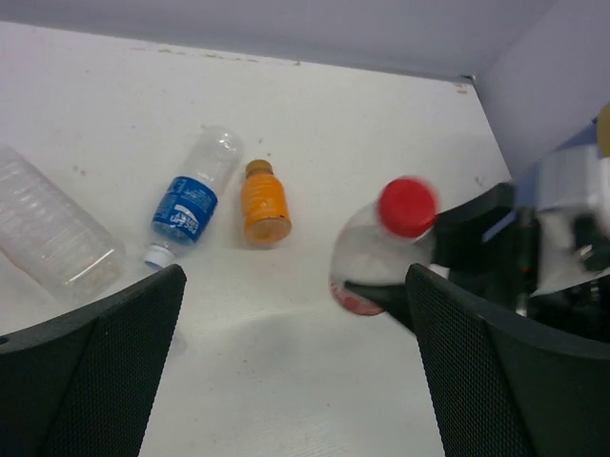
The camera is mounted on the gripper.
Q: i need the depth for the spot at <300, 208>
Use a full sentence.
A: The estimated depth of the spot at <300, 208> from the camera is 57.6 centimeters.
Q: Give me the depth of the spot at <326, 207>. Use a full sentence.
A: From where the picture was taken, the spot at <326, 207> is about 59.4 centimeters away.
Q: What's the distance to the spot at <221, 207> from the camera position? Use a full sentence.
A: The distance from the camera to the spot at <221, 207> is 53.0 centimeters.
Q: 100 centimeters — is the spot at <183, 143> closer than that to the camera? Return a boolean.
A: True
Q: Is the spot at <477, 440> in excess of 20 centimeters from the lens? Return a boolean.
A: False
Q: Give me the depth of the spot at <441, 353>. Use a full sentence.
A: The z-distance from the camera to the spot at <441, 353> is 11.1 centimeters.
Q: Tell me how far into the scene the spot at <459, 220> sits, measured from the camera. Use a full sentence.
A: The camera's distance to the spot at <459, 220> comes out to 24.3 centimeters.
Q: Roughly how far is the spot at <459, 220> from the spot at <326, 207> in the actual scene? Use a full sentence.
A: Measured in 3D, the distance from the spot at <459, 220> to the spot at <326, 207> is 35.9 centimeters.
